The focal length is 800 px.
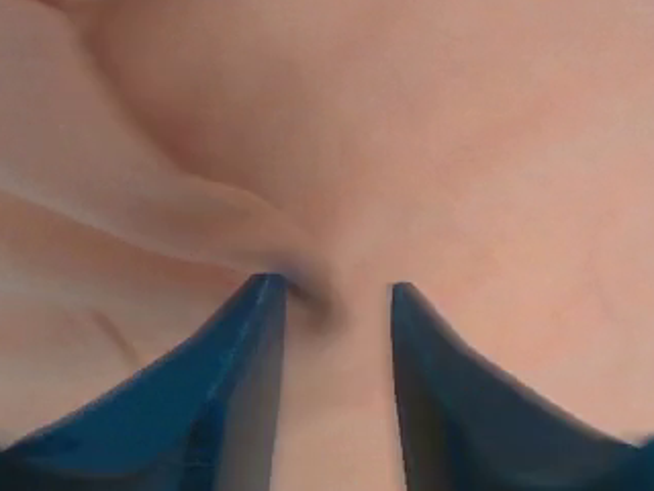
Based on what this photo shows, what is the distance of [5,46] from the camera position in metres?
0.149

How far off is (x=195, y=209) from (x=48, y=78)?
40 millimetres

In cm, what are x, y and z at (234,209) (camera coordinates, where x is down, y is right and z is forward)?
(-0.8, -2.0, 17.3)

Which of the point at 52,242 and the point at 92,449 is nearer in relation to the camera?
the point at 92,449

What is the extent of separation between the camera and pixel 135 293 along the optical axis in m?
0.179

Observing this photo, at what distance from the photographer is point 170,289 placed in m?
0.179

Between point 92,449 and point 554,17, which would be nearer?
point 92,449

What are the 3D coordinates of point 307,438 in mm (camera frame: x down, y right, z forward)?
(52, -5, 220)

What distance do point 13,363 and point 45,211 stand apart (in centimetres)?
4.3

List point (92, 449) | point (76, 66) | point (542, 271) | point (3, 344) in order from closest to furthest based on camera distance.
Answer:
point (92, 449), point (76, 66), point (3, 344), point (542, 271)

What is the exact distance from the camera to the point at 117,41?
0.157m

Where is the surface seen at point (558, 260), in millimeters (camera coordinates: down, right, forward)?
(4, 59, 203)

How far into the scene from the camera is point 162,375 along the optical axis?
0.097 m

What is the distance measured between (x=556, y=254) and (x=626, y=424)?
0.225ft

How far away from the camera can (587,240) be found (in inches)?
7.91

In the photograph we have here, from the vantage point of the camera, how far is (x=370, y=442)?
0.735 ft

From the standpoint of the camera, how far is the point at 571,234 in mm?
199

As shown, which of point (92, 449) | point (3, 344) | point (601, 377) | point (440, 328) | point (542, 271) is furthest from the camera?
point (601, 377)

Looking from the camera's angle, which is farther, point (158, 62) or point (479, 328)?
point (479, 328)

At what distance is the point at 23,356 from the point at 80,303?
2.1 centimetres

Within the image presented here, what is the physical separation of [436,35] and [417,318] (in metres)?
0.073

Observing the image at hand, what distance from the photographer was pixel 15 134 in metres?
0.154

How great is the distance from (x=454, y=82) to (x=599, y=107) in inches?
1.43
